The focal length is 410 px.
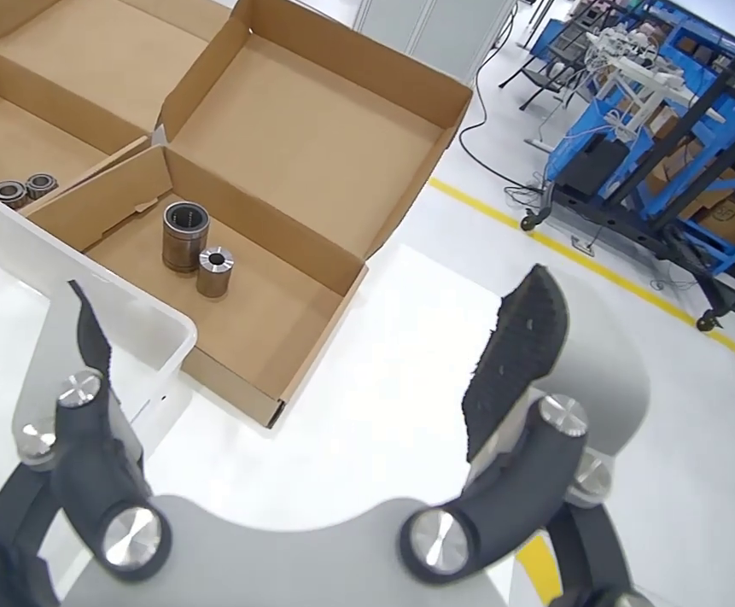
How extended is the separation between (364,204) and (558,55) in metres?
3.705

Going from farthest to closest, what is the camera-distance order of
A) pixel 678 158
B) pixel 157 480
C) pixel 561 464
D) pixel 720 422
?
pixel 678 158 → pixel 720 422 → pixel 157 480 → pixel 561 464

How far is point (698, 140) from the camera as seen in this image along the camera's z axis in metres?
2.287

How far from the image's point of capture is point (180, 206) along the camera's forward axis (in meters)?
0.429

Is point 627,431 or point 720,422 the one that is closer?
point 627,431

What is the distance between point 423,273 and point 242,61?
1.287ft

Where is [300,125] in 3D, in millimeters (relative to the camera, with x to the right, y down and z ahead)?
(-87, -226, 495)

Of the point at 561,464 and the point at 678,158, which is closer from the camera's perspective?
the point at 561,464

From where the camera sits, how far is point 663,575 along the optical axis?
118.6 cm

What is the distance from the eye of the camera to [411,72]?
474mm

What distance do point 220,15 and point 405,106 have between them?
0.346m

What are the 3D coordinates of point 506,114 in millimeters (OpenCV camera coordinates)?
(1044, -1413, 3086)

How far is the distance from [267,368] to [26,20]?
2.132ft

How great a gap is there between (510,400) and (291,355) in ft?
1.263

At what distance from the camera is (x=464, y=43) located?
8.570ft

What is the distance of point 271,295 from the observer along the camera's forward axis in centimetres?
49.1

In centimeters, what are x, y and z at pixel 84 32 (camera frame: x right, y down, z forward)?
(-43.1, -41.5, 51.9)

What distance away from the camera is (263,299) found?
48.4cm

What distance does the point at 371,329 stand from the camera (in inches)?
20.74

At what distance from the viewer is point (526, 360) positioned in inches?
3.65

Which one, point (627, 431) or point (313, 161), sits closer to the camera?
point (627, 431)

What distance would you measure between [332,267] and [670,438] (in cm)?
157.2

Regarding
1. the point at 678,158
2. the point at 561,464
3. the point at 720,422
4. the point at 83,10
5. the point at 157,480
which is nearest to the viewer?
the point at 561,464
